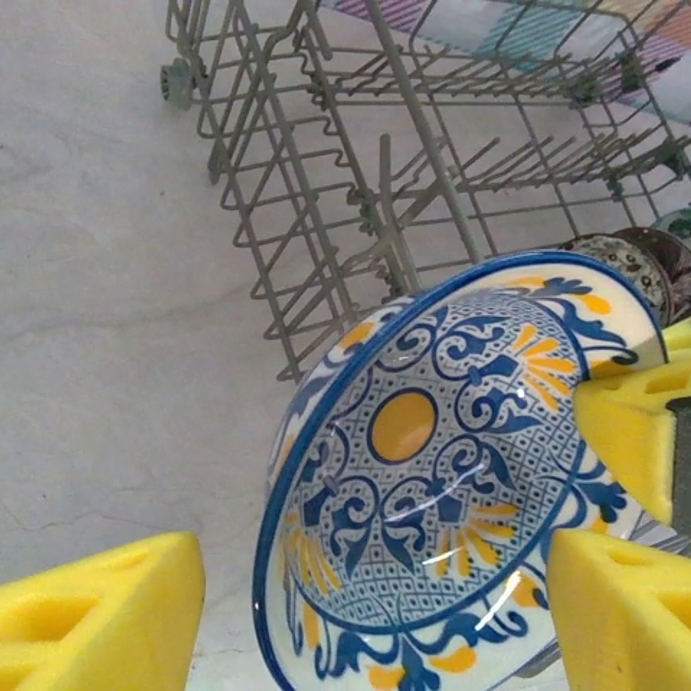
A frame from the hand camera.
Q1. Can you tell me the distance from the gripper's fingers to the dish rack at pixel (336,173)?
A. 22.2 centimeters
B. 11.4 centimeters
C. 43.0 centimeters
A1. C

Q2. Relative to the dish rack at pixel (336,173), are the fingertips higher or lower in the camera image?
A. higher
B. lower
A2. B

